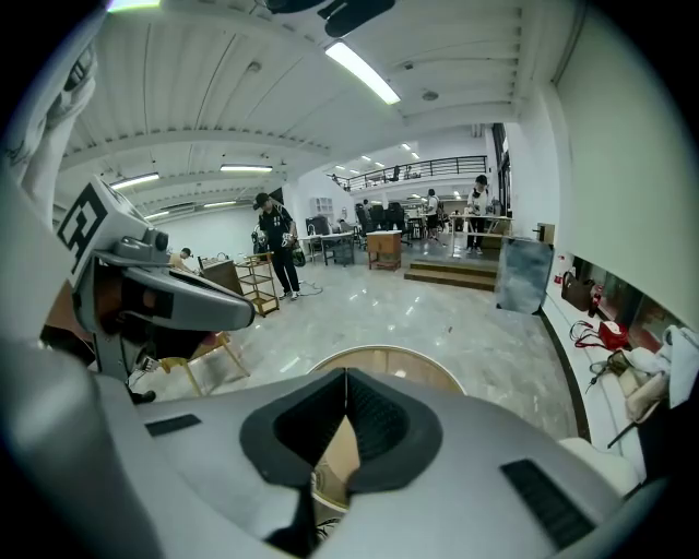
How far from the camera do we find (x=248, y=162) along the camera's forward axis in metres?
2.93

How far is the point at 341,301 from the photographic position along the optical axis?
2160 mm

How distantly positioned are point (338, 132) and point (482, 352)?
156.88 inches

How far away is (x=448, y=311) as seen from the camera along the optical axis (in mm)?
1635

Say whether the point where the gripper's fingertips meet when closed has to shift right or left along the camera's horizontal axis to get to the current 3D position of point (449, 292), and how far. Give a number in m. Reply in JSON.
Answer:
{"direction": "right", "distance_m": 1.371}

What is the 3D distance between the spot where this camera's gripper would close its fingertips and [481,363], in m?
1.37

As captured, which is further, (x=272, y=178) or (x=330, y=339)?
(x=272, y=178)

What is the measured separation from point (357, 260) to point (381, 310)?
2.44m

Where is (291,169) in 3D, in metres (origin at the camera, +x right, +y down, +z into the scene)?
(-1.659, -3.308, 3.976)

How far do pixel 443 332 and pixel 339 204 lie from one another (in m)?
5.33

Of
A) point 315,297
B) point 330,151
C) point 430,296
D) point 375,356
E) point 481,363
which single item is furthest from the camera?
point 330,151

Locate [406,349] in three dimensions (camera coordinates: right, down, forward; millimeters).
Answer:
(241, 269, 654)

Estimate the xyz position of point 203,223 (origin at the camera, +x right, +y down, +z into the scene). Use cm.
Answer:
(-475.4, -205.9, 416.1)

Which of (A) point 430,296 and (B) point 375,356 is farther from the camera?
(A) point 430,296

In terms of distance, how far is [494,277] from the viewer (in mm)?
2041

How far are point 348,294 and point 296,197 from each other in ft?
12.41

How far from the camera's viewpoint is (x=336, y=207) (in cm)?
534.9

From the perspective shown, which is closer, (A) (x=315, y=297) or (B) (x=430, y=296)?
(B) (x=430, y=296)

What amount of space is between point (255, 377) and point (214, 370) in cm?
46.1

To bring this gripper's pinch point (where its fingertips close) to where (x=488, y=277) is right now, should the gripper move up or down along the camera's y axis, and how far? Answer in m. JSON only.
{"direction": "up", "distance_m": 0.183}

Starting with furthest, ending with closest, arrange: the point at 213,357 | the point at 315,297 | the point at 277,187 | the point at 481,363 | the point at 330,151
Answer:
the point at 277,187 → the point at 330,151 → the point at 315,297 → the point at 213,357 → the point at 481,363

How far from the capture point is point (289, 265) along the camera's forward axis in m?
2.32

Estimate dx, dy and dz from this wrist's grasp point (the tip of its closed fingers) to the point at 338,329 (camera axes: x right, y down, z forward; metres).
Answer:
(-0.108, 0.371, 1.494)

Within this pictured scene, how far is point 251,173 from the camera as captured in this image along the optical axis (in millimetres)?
3421

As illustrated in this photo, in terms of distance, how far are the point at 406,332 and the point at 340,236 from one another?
2814 mm

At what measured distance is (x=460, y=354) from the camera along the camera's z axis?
1.07 metres

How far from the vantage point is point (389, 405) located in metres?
0.07
